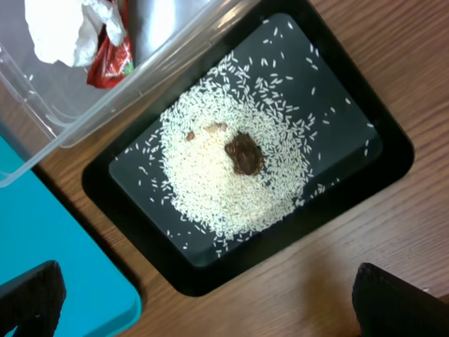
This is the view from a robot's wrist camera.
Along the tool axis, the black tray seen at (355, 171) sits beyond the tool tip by 20.0 cm.
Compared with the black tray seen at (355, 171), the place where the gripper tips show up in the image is lower.
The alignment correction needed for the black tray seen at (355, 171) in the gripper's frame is 14.6 cm right and 5.7 cm down.
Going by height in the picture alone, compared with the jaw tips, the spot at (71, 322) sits lower.
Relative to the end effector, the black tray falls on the right.
